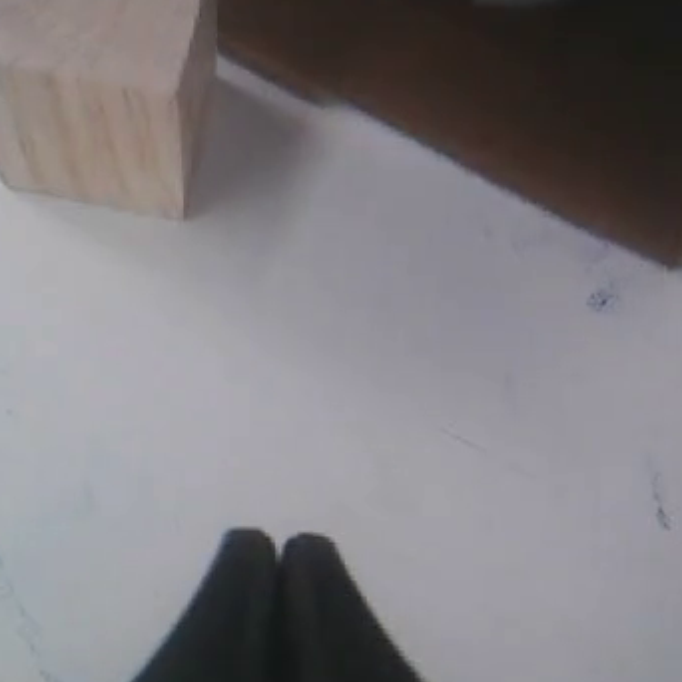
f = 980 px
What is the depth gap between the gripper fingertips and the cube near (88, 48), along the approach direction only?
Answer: ~176 mm.
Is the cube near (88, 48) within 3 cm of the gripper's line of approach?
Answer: Nope.
